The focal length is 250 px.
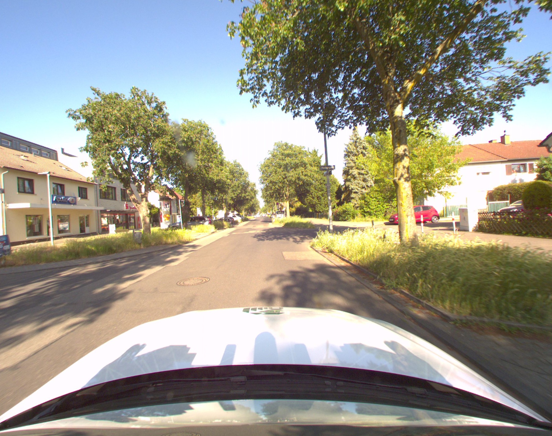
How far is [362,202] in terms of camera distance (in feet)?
88.5

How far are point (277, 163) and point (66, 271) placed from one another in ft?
90.9

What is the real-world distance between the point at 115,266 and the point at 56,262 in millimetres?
4187

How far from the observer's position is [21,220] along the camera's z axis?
753 inches

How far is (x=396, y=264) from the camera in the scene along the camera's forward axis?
209 inches

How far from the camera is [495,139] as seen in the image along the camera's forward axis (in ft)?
116

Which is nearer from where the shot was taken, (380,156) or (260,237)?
(260,237)

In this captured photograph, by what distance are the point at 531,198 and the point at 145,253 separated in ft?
64.0

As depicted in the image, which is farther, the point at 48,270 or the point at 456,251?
the point at 48,270

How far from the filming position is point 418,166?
81.8ft

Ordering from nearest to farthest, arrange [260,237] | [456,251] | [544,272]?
[544,272]
[456,251]
[260,237]

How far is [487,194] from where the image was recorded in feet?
97.3

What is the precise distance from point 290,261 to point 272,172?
2815cm

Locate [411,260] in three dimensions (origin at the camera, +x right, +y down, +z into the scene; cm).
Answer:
(254, 80, 493)

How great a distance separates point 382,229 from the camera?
406 inches

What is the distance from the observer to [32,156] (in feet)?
79.8

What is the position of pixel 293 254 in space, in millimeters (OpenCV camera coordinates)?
(635, 1335, 9363)

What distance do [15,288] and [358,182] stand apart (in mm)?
43501

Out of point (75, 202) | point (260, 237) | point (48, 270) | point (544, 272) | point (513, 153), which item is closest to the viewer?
point (544, 272)

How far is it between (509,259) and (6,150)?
34.2 meters

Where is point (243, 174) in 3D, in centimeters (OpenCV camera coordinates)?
(-679, -886, 5067)

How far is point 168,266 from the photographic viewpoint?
785 centimetres

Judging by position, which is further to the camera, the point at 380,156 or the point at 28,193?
the point at 380,156
